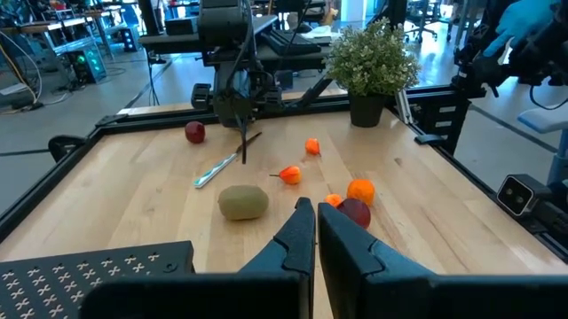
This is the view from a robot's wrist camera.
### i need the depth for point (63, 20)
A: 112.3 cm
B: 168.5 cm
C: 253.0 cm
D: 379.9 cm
D

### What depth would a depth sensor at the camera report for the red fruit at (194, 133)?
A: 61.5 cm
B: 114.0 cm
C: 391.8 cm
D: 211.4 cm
A

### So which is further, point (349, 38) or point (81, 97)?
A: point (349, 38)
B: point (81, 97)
B

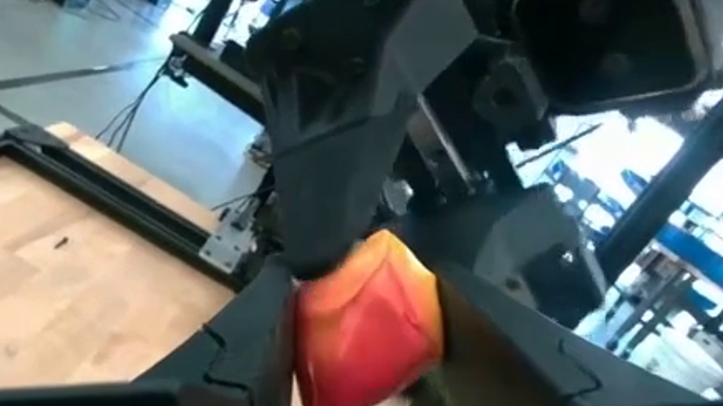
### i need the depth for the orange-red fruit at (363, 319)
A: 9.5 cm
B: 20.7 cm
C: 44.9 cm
A

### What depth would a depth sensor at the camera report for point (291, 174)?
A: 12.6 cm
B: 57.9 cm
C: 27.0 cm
A

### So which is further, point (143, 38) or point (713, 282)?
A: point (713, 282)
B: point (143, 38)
B

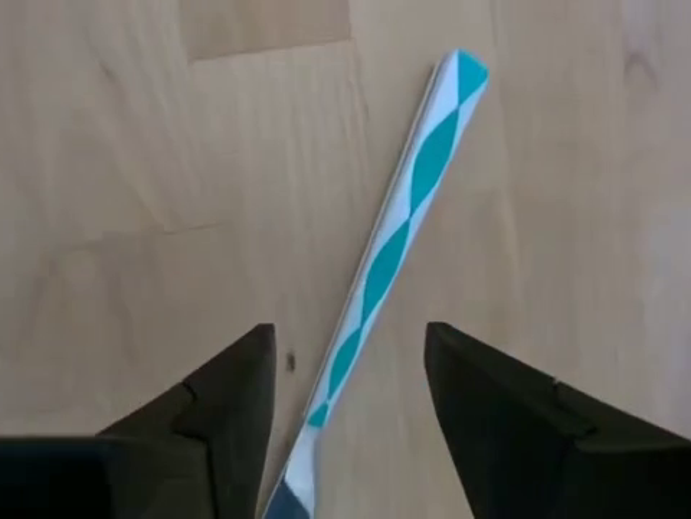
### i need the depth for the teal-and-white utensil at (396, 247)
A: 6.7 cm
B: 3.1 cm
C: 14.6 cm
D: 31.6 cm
C

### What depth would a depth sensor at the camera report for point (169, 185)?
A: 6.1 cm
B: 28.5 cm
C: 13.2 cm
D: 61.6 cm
C

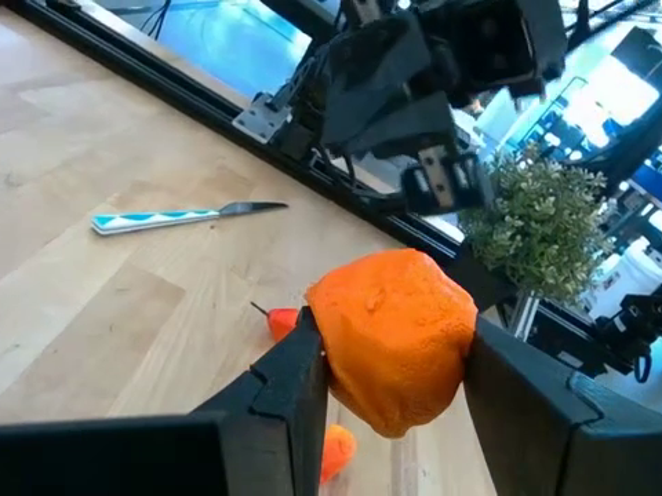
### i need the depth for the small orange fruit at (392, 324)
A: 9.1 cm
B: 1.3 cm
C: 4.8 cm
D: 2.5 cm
A

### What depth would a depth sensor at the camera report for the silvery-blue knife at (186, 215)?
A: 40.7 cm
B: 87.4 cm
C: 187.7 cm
A

